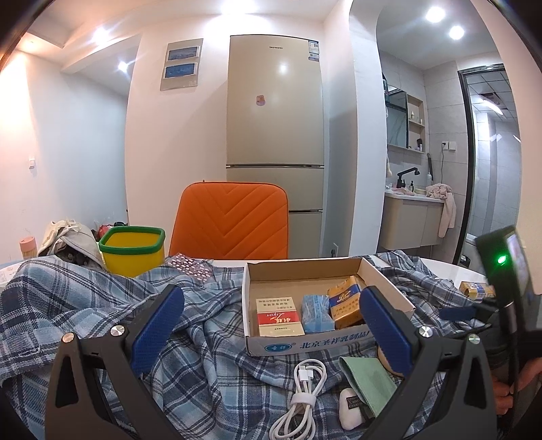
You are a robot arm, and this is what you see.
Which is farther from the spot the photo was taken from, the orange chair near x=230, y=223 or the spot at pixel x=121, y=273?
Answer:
Looks like the orange chair near x=230, y=223.
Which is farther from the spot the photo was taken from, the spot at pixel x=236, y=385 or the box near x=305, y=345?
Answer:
Looks like the box near x=305, y=345.
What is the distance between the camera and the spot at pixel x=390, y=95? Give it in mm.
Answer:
Depth: 1426 mm.
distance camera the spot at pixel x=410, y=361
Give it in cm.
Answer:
I'd estimate 5.0 cm.
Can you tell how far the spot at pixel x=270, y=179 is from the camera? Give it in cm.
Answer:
I'd say 105.3 cm.
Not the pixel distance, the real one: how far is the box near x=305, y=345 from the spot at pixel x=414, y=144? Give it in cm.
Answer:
215.8 cm or so.
